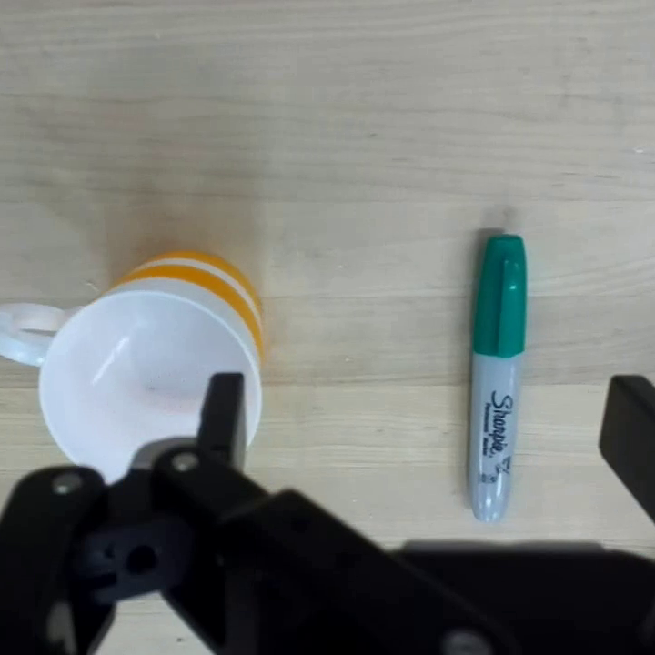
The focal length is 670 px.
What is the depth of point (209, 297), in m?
0.23
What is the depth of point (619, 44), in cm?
26.7
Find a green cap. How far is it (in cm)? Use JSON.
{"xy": [501, 294], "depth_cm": 28.3}
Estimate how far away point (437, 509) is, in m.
0.33
